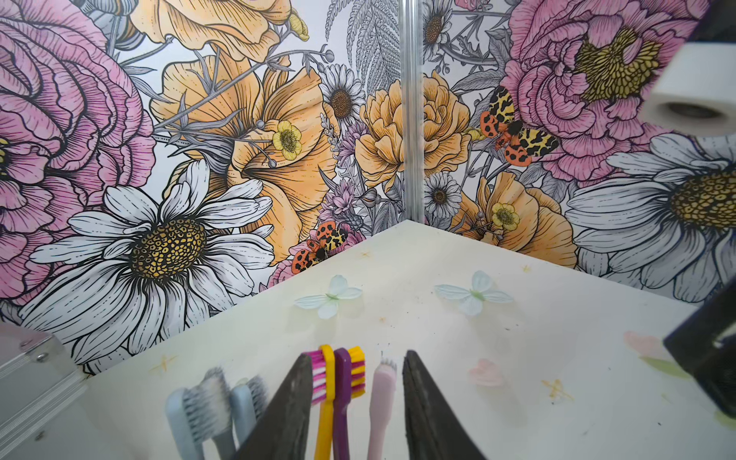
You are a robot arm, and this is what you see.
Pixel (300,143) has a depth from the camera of 50 cm.
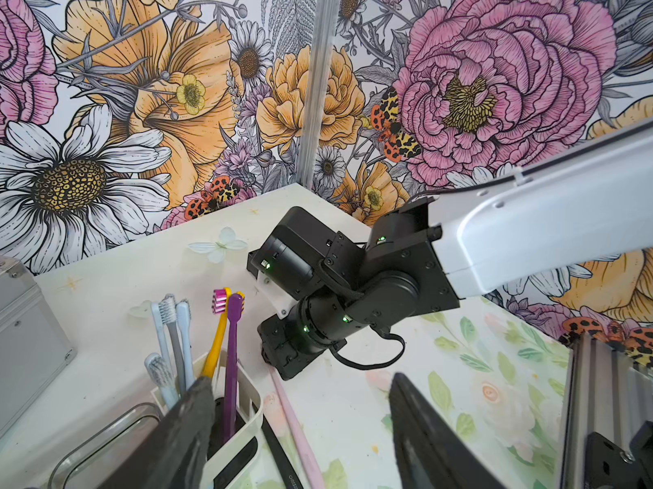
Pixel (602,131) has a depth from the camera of 46 cm.
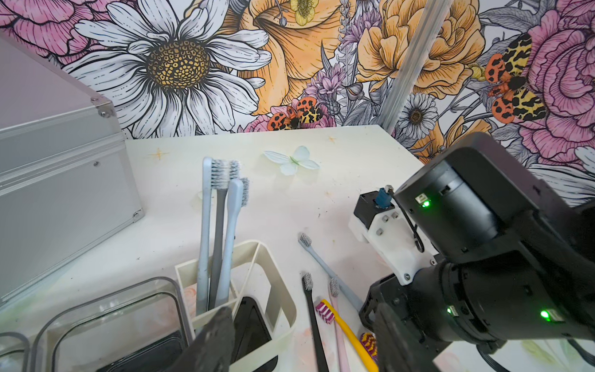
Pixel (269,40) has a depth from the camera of 48 cm.
